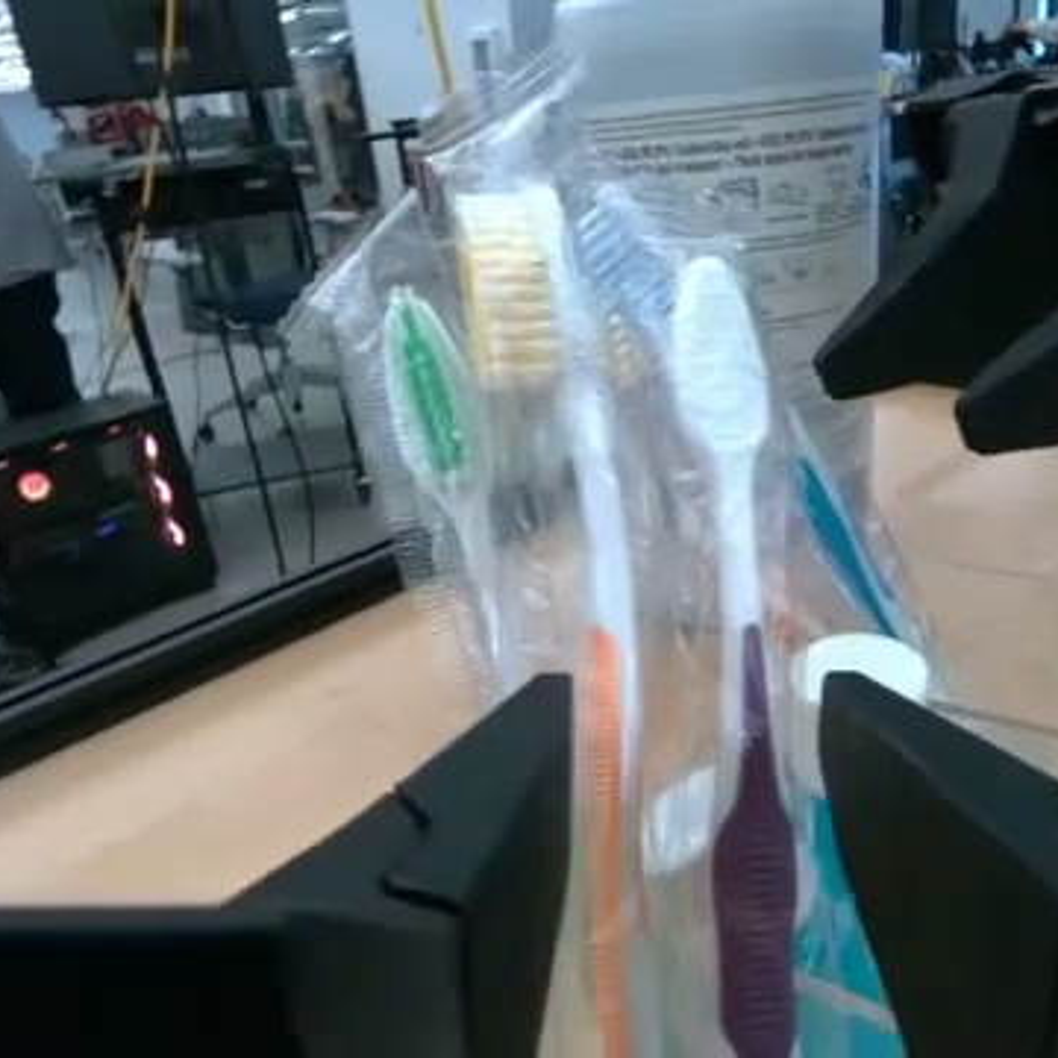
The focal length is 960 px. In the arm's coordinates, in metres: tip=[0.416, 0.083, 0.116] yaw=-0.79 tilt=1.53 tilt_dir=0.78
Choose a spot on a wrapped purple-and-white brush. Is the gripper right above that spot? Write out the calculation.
Wrapped purple-and-white brush: at (730, 501)
Going straight down, the gripper lands at: (695, 808)
Gap right in the image ~ 0.008 m
Gap up in the image ~ 0.022 m
Image right, in the arm's axes = (cos(yaw), sin(yaw)) = (cos(-0.79), sin(-0.79)) = (0.704, -0.710)
Image up, in the arm's axes = (-sin(yaw), cos(yaw)) = (0.710, 0.704)
Move = gap right * image right + gap up * image up = 0.008 * (0.704, -0.710) + 0.022 * (0.710, 0.704) = (0.021, 0.010) m
Target = tip + move = (0.416, 0.083) + (0.021, 0.010) = (0.437, 0.093) m
Distance to move = sqrt(0.021**2 + 0.010**2) = 0.023 m
Lined up (within 0.02 m)? 0.023 >= 0.02, so no
